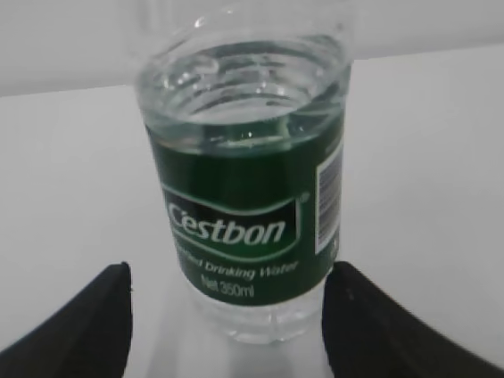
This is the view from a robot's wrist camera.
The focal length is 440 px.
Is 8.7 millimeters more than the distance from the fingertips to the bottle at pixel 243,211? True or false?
false
